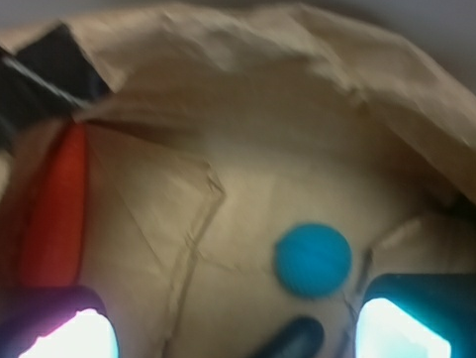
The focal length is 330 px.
Edge to edge, the blue ball spans 0.039 metres.
